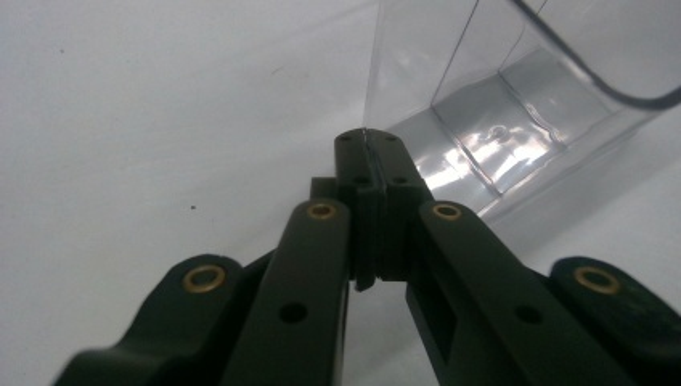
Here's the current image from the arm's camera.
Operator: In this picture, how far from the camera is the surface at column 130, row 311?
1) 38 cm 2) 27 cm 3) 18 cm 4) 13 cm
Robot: 4) 13 cm
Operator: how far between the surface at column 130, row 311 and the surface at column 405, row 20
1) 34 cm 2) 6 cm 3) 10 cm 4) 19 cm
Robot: 4) 19 cm
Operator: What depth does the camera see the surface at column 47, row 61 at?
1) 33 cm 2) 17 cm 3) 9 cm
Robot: 2) 17 cm
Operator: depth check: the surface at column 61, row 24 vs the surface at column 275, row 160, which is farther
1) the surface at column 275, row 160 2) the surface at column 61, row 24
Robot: 2) the surface at column 61, row 24
